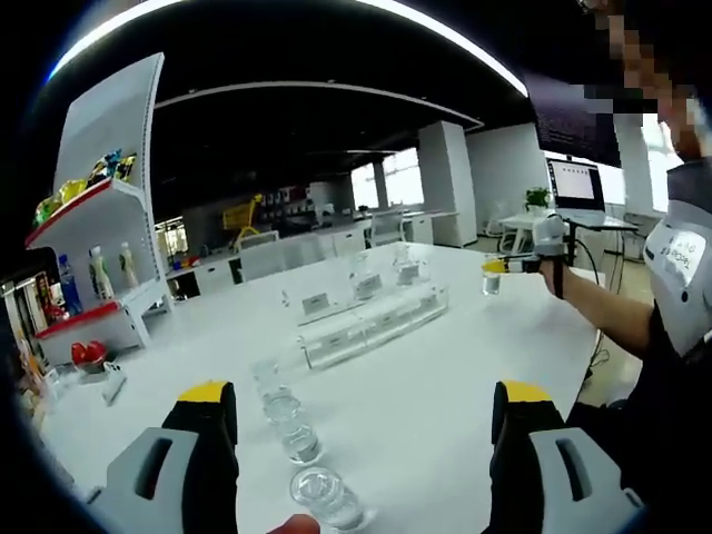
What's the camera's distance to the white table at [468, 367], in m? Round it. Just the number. 0.33
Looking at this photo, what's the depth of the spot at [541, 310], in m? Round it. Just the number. 0.43
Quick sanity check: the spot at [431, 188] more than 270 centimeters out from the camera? Yes
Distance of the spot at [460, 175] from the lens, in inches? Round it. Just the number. 160
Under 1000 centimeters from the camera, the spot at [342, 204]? Yes
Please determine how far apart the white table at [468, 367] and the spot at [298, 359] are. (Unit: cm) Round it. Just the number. 31
